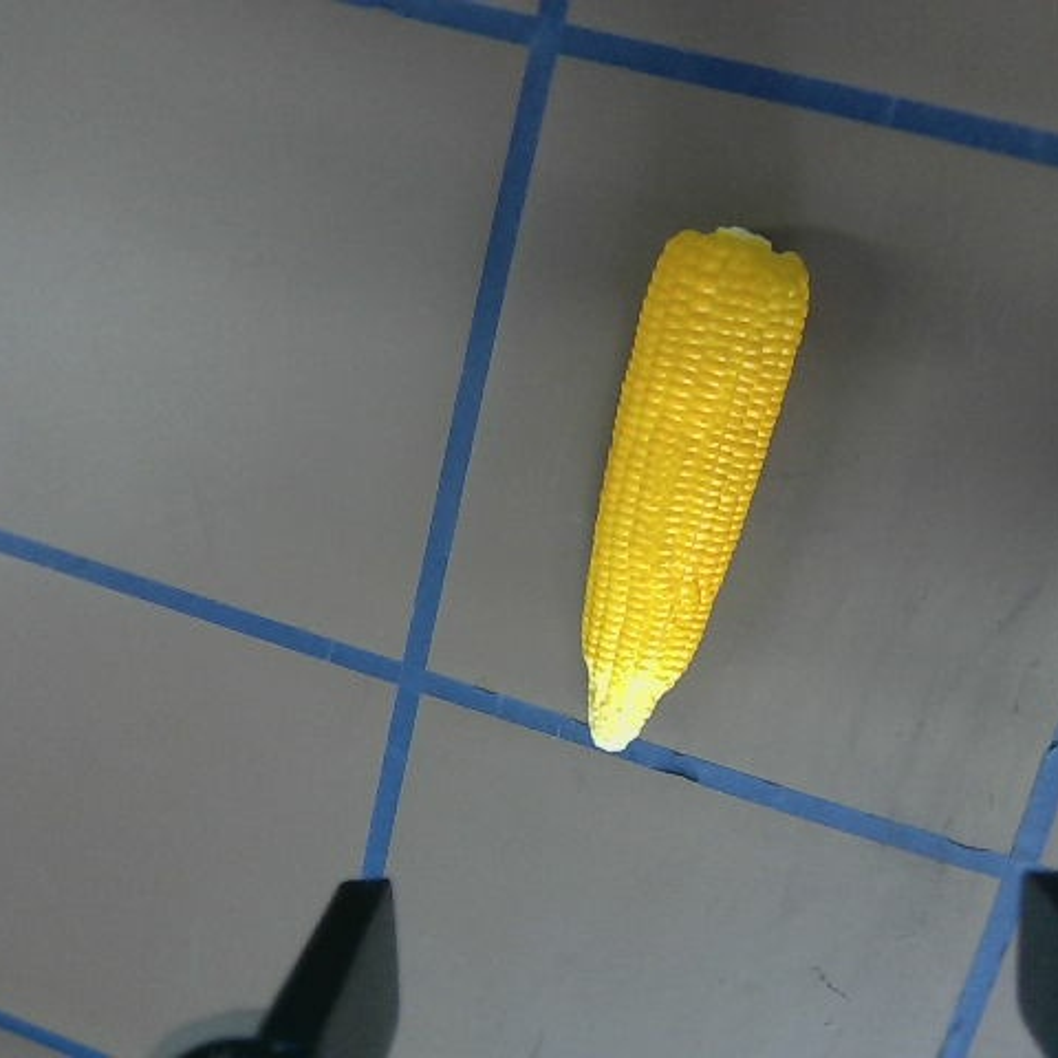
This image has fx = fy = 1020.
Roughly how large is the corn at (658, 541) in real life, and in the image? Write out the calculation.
True size ≈ 18.0 cm
Endpoints: (600, 745), (747, 232)
Size in pixels = √((747 - 600)² + (745 - 232)²) = 534 px
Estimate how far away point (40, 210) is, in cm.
39.0
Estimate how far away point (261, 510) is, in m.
0.399
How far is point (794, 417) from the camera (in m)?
0.352
